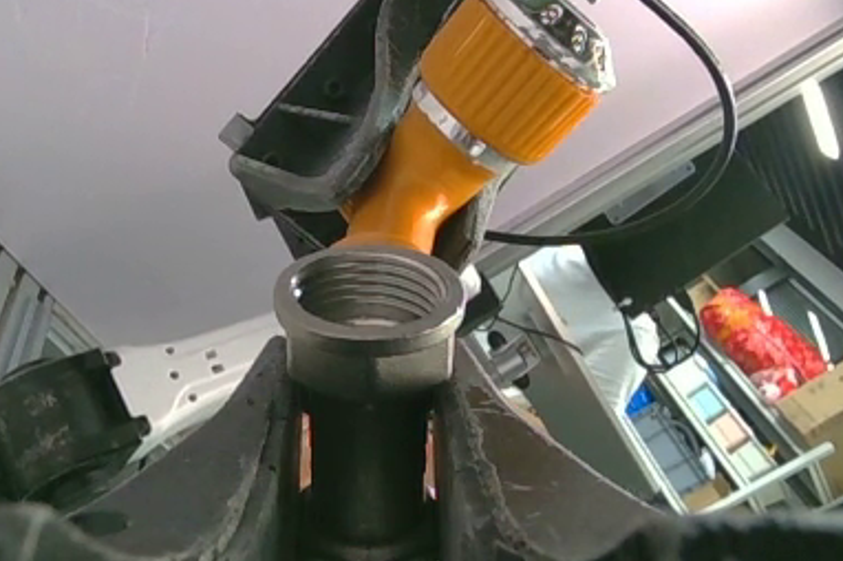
Side to side, the width of the grey hex-ended fitting at pixel (380, 339) is about 1 inch.
The photo places the grey hex-ended fitting at pixel (380, 339) at a depth of 4 inches.
